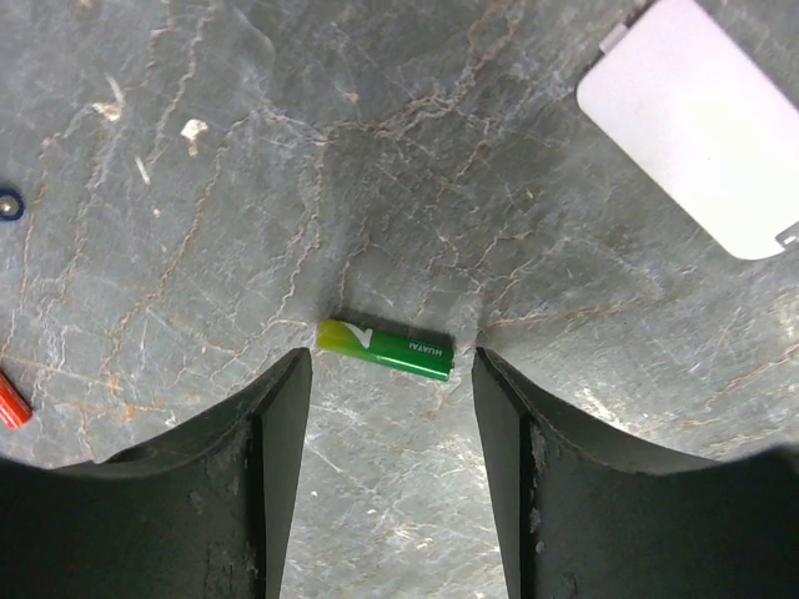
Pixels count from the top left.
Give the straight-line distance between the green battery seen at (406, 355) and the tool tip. Approximately 0.006 meters.
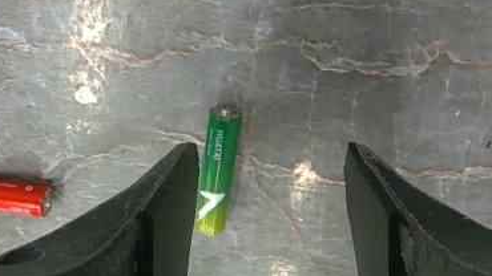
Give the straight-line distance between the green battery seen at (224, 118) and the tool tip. Approximately 0.019 meters.
